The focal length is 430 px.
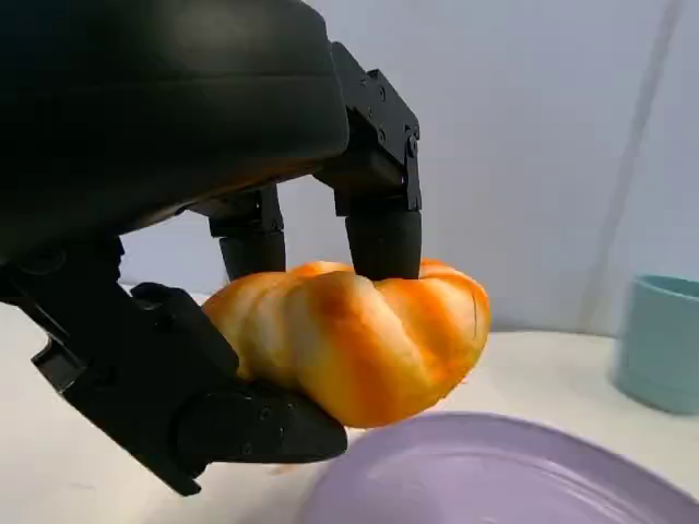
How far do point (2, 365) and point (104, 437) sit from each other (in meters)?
0.119

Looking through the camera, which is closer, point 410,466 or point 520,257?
point 410,466

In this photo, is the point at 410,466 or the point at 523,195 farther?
the point at 523,195

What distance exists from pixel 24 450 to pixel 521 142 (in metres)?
0.412

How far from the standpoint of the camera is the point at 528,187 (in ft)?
1.285

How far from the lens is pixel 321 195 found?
0.401m

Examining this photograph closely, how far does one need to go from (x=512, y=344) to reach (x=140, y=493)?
12.39 inches

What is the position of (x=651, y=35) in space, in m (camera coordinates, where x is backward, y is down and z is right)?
(-0.352, -0.190, 0.245)

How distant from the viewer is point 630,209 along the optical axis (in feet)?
1.291

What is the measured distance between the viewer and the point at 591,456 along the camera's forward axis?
8.96 inches

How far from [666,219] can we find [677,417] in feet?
0.611

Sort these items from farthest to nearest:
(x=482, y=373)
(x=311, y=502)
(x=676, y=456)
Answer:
1. (x=482, y=373)
2. (x=676, y=456)
3. (x=311, y=502)

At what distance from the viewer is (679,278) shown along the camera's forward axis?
32.5 centimetres

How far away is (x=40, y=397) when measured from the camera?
261 millimetres

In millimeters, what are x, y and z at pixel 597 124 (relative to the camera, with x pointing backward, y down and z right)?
(-374, -122, 213)

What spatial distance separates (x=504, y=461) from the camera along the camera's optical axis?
23.5cm

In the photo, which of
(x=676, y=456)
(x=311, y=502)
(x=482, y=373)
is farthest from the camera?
(x=482, y=373)

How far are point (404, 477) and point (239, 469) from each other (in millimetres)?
86

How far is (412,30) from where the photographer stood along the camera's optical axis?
1.177 ft

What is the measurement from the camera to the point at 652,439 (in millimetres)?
279

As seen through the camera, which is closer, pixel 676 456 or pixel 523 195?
pixel 676 456

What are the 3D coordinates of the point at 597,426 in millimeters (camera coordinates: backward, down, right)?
(-289, 111, 164)

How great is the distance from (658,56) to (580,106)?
71mm
